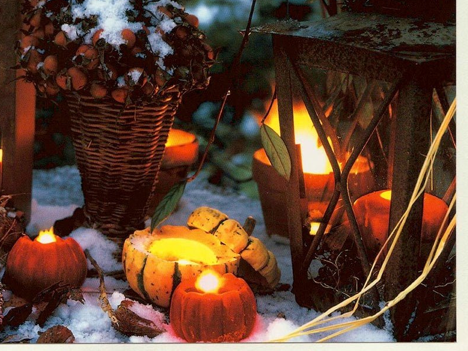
the wicker basket at pixel [119, 159] length (inches) = 6.3
viewer distance to the hollowed pumpkin at pixel [171, 259] (inches) = 43.3
the hollowed pumpkin at pixel [171, 259] measured length (inches) = 4.9
camera range to the wicker basket at pixel [119, 159] (inches) = 46.5
